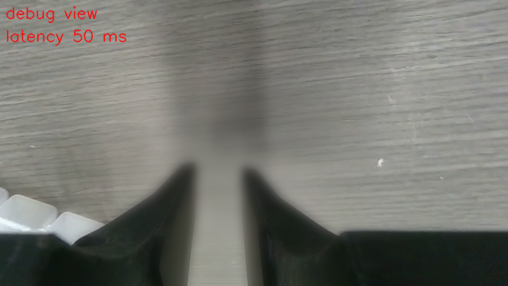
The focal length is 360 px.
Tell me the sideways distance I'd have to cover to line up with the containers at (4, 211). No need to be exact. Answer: 110 millimeters left.
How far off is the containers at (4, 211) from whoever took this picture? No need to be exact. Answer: 186 millimeters.
